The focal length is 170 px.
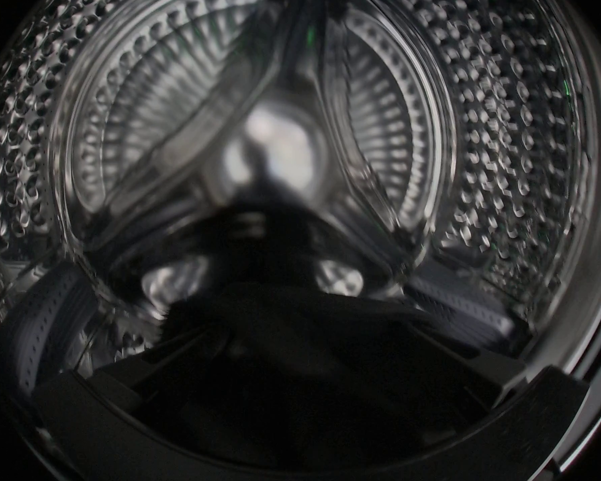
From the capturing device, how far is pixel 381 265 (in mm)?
229

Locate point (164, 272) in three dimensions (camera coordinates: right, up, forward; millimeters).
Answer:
(-141, -34, 153)

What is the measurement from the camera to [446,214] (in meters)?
0.205

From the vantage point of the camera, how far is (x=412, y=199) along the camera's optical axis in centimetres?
21.5

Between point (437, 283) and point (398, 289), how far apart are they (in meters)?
0.066

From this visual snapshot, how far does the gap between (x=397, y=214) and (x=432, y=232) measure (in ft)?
0.265

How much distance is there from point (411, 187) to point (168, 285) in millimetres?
322

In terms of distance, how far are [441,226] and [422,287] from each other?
9.7 cm

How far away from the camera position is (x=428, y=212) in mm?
227

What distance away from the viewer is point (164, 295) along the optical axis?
0.162m

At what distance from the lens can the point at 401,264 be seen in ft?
0.790

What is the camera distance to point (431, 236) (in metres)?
0.229

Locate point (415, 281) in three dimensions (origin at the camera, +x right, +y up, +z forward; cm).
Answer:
(16.2, -5.9, 21.5)

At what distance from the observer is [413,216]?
22.7cm

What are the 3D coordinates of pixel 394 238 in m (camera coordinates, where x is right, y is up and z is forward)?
(0.125, 0.002, 0.215)

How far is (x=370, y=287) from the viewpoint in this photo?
245 millimetres
